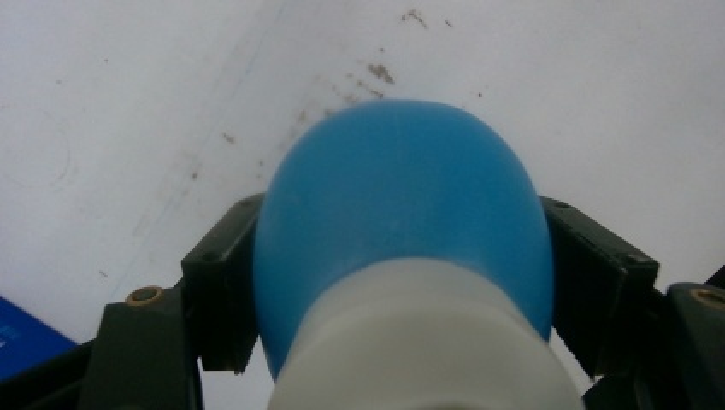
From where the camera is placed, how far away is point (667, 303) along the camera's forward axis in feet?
0.215

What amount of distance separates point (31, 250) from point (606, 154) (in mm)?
357

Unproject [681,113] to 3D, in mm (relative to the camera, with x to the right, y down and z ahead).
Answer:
(177, -51, 205)

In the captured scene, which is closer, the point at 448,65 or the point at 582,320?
the point at 582,320

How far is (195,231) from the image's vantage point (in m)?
0.230

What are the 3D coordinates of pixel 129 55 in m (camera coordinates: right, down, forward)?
(-0.131, -0.084, 0.206)

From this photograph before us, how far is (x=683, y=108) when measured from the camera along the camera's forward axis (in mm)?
204

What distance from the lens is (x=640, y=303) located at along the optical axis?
70mm

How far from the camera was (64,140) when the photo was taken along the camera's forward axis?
0.716 ft

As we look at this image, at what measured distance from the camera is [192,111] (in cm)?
21.2

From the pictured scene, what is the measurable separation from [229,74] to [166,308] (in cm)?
17.3

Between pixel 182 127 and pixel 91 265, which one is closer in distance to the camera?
pixel 182 127

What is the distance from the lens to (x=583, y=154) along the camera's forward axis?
0.695ft

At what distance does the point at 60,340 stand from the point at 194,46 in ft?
0.699

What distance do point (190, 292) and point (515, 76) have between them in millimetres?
196

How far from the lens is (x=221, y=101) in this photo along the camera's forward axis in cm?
21.0

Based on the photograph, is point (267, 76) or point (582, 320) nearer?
point (582, 320)
